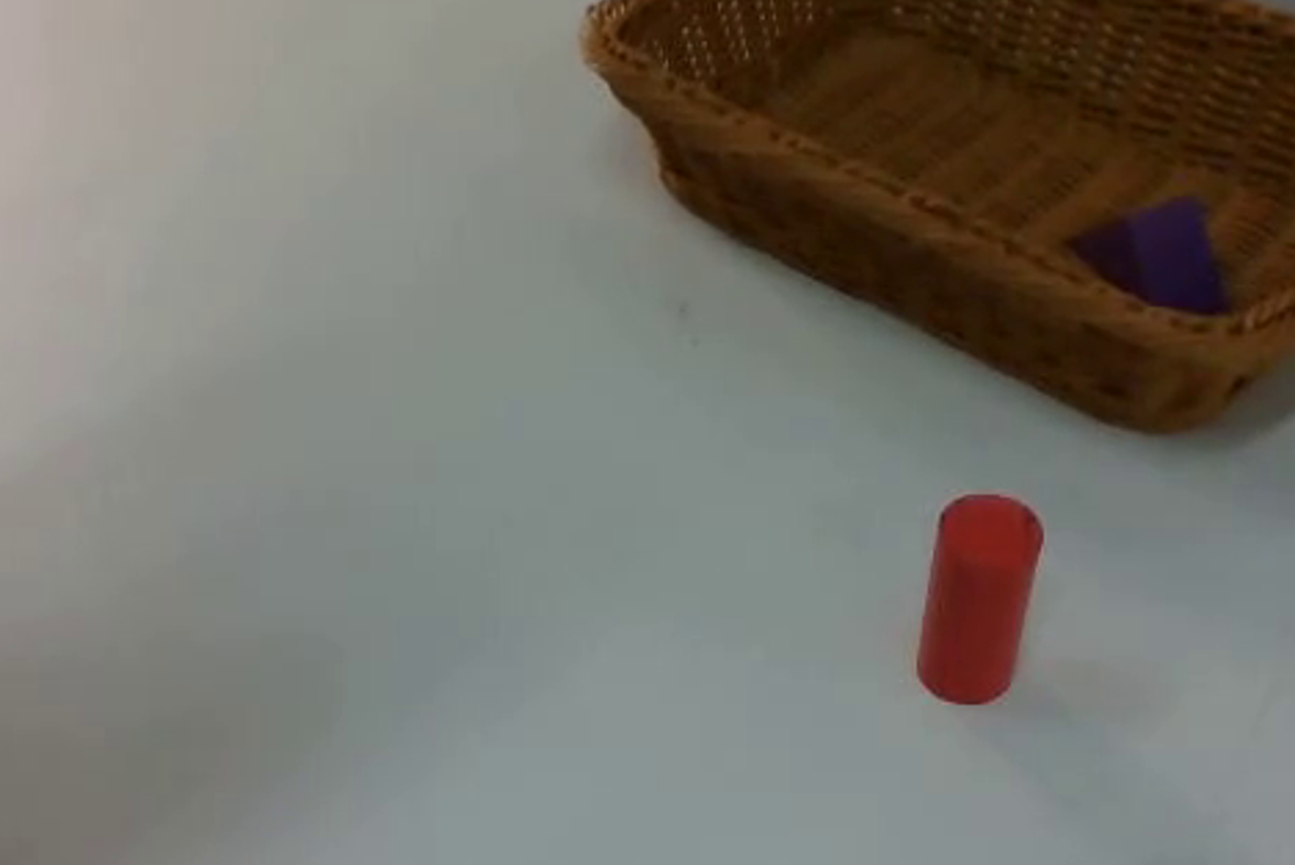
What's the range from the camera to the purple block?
60.1 cm
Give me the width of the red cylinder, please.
2.7 cm
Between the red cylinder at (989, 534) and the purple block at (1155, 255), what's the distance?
19.7 cm
